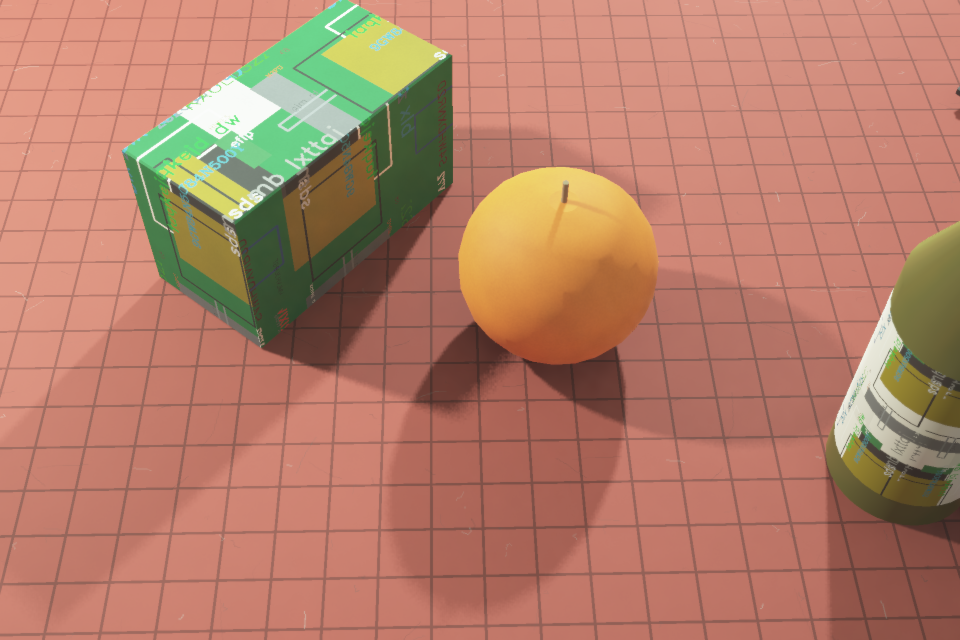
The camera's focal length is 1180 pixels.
The box @ (296, 167) appears at a camera distance of 46.9 cm.
Between the box @ (296, 167) and the surface at (959, 472), the distance is 27.7 cm.
The surface at (959, 472) sits 43.2 cm from the camera.
In this image, the depth of the surface at (340, 125) is roughly 48.5 cm.
A string stretched from the surface at (559, 435) to the surface at (340, 125) would measure 15.6 cm.
The Euclidean distance from the surface at (770, 466) to the surface at (816, 46) measures 27.7 cm.
Looking at the surface at (816, 46) and the surface at (559, 435), what sits nearer the lens is the surface at (559, 435).
Looking through the camera, the surface at (770, 466) is about 47.8 cm away.
